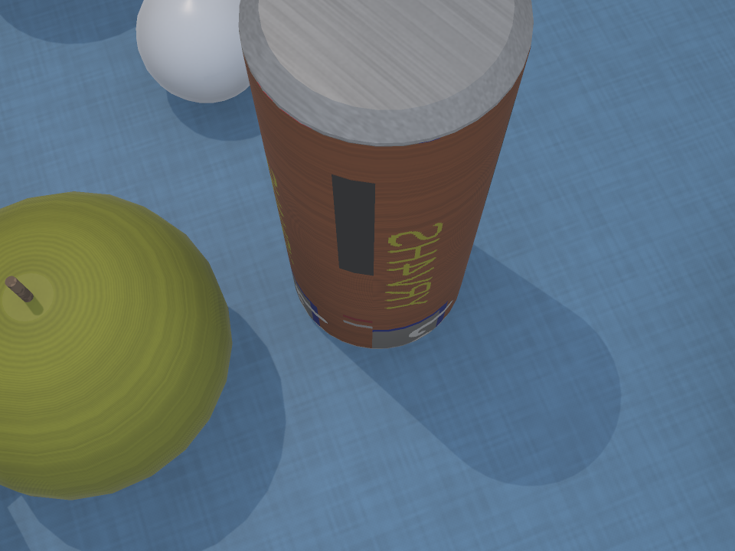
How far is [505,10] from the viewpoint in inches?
6.00

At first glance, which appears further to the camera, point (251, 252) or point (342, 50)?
point (251, 252)

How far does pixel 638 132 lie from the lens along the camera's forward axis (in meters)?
0.297

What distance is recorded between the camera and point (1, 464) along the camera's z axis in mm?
202

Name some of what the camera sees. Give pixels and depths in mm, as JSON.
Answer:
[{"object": "can", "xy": [382, 148], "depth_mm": 149}]

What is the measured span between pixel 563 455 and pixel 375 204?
0.124 metres

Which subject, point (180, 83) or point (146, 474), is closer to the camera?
point (146, 474)

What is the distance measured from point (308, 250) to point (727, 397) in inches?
5.58

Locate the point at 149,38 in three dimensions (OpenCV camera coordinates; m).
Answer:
(-0.067, -0.073, 0.269)

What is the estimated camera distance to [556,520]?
0.825ft

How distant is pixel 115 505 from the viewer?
253 mm

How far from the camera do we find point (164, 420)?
0.209 meters

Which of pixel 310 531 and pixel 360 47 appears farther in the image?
pixel 310 531

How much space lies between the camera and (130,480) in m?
0.219

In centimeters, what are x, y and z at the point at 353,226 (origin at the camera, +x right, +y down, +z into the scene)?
(-0.3, -1.0, 18.2)

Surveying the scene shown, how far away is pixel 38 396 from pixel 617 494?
162mm

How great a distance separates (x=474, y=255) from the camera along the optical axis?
0.281m
